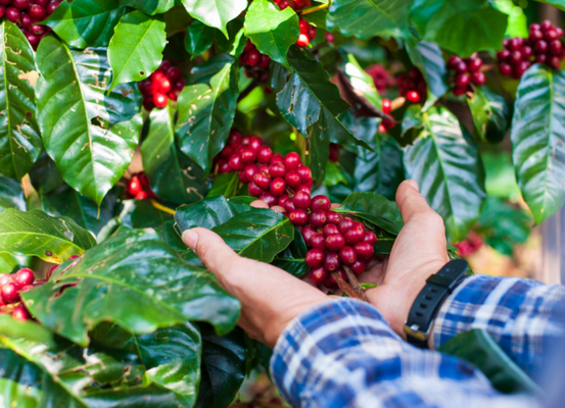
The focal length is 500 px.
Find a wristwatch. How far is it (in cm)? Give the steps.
Pixel: (432, 301)
Endpoints: (408, 342), (458, 259)
Size in the image = sqrt((458 - 408)**2 + (342 - 259)**2) = 97 px
True size ~ 6.6 cm
Distance from the camera = focal length * true size / size in the image = 500 * 6.6 / 97 = 34.0 cm
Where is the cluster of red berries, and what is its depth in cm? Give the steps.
Pixel: (264, 169)
Endpoints: (222, 149), (310, 193)
Size in the image = sqrt((310 - 222)**2 + (193 - 149)**2) = 98 px
True size ~ 8.5 cm
Distance from the camera = focal length * true size / size in the image = 500 * 8.5 / 98 = 43.4 cm
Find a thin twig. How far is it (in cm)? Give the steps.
Pixel: (355, 283)
Endpoints: (343, 265), (367, 301)
Size in the image = sqrt((367 - 343)**2 + (301 - 265)**2) = 43 px
True size ~ 3.2 cm
Distance from the camera = focal length * true size / size in the image = 500 * 3.2 / 43 = 37.2 cm
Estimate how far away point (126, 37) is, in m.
0.400
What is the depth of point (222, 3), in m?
0.386
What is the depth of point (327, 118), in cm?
43.0
